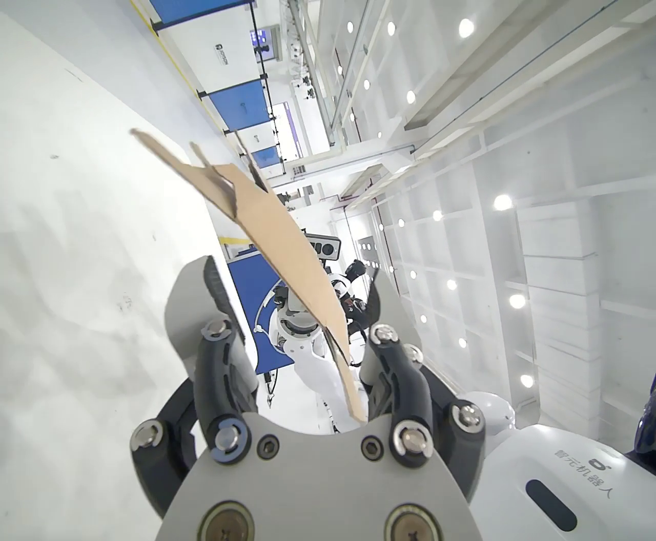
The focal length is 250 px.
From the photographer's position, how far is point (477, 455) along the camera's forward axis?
65 millimetres

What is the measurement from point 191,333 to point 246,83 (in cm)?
480.3

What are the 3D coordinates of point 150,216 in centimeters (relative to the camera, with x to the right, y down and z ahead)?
(-26.5, -9.5, 37.5)

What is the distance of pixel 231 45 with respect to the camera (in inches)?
118.88

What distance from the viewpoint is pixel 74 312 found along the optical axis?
0.686ft

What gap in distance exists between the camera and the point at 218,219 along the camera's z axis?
3038mm

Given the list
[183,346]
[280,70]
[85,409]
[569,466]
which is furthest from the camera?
[280,70]

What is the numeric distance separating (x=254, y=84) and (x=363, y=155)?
2388 mm

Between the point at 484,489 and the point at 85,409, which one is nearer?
the point at 85,409

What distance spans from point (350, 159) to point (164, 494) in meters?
5.666

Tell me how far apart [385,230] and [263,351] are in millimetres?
6480

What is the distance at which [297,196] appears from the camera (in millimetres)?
6659

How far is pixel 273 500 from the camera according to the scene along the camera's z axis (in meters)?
0.050

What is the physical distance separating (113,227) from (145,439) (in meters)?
0.318

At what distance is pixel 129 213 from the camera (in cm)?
32.6

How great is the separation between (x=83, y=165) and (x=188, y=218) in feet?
0.835

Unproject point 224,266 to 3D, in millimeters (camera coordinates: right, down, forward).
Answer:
(-251, -28, 647)

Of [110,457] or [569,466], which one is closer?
[110,457]

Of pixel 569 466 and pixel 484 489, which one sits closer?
pixel 569 466

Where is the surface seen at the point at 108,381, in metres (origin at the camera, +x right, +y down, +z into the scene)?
(-0.202, 0.100, 0.223)

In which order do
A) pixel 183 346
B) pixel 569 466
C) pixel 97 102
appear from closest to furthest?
pixel 183 346 < pixel 569 466 < pixel 97 102

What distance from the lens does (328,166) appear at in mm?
5177

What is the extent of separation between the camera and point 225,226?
3205mm
